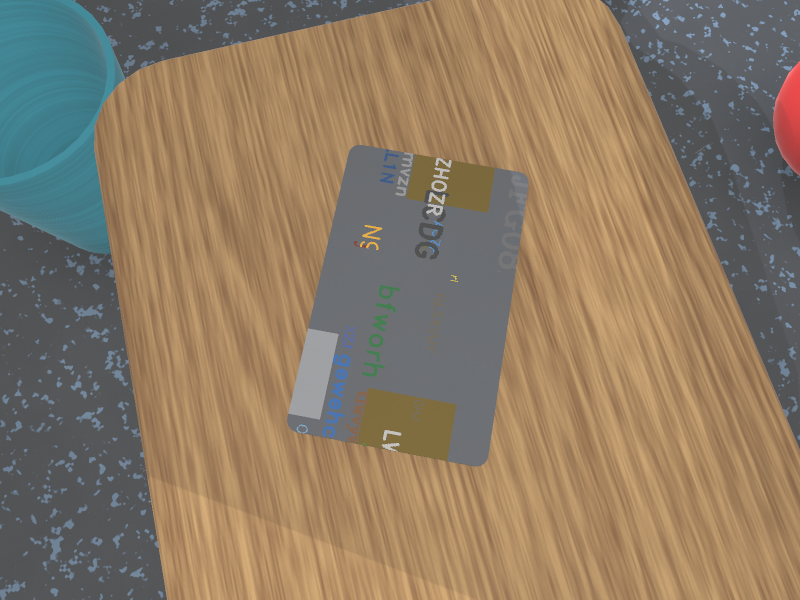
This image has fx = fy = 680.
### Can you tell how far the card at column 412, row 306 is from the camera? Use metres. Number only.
0.188

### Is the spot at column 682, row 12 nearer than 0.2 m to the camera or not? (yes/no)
no

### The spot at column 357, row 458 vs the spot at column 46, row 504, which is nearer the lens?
spot at column 357, row 458

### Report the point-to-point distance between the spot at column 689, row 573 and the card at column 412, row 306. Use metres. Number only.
0.098

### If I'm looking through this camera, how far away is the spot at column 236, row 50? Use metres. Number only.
0.212

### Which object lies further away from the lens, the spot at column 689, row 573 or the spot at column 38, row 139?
spot at column 38, row 139

